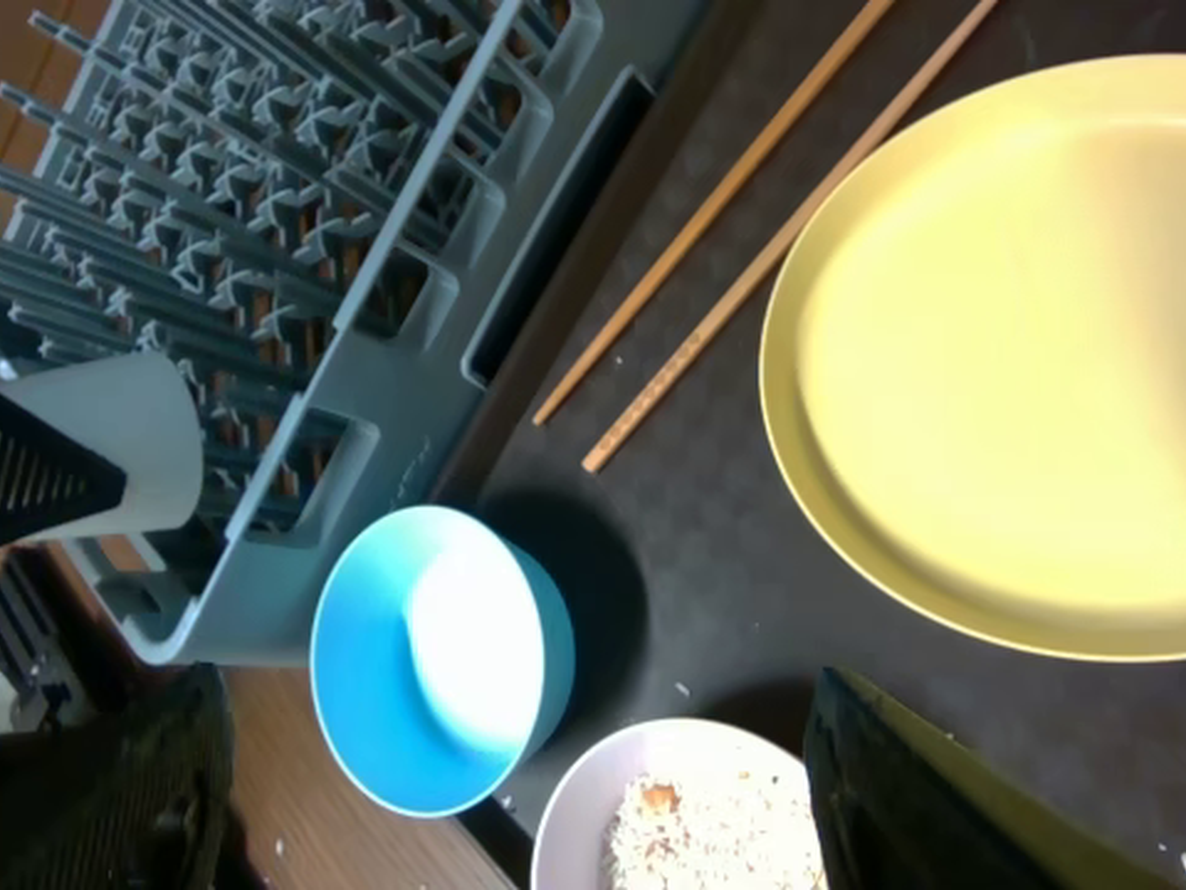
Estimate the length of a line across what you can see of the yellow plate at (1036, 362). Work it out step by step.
True size ≈ 18.5 cm
Edges: (1034, 75), (1034, 648)
Size in the image = 648 - 75 = 573 px
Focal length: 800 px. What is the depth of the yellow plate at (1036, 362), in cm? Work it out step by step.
Depth = focal length × true size / size in the image = 800 × 18.5 / 573 = 25.8 cm
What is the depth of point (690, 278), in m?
0.34
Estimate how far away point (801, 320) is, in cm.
29.8
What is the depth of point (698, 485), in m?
0.32
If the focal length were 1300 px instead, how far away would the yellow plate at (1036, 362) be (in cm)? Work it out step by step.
Depth = focal length × true size / size in the image = 1300 × 18.5 / 573 = 42.0 cm
